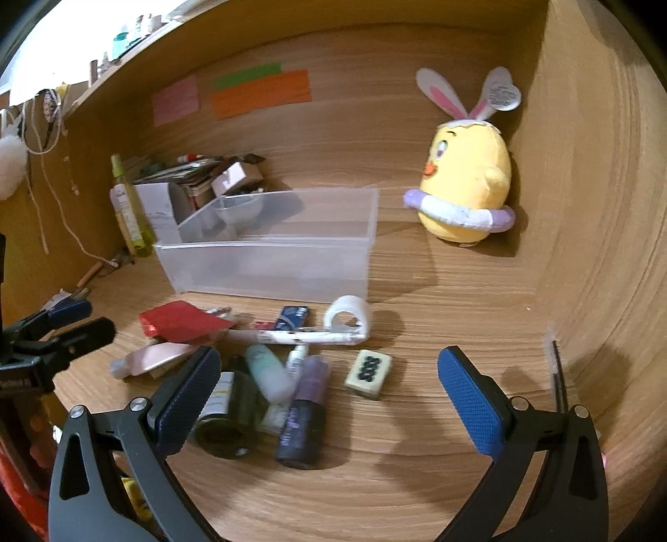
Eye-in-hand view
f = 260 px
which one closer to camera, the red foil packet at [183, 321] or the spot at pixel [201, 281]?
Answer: red foil packet at [183, 321]
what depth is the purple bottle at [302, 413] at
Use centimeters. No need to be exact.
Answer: 15
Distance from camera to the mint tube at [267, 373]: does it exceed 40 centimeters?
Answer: no
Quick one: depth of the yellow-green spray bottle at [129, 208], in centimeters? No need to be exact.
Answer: 36
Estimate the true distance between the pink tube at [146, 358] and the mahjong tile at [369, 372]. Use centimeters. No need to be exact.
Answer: 20
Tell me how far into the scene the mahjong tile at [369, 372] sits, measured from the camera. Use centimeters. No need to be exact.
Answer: 18
